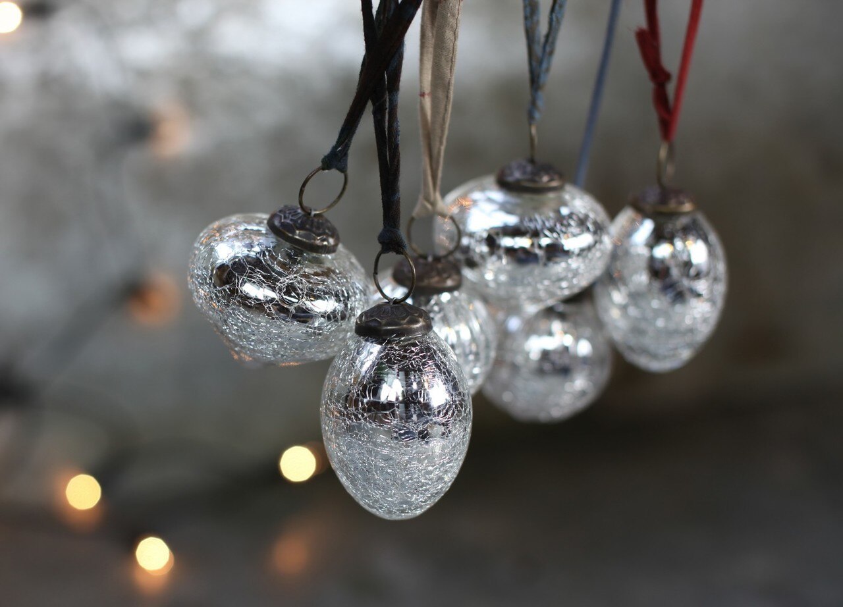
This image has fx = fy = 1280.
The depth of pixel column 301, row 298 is 12.5 inches.
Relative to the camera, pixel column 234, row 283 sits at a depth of 12.6 inches.
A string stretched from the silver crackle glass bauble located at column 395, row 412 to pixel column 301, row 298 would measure 1.6 inches.
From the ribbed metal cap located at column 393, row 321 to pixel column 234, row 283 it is 1.7 inches.
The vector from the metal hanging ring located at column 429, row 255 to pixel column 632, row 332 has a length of 3.7 inches.
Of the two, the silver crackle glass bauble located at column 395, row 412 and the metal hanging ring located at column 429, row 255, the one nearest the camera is the silver crackle glass bauble.
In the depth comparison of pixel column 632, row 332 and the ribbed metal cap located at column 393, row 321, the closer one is the ribbed metal cap located at column 393, row 321.
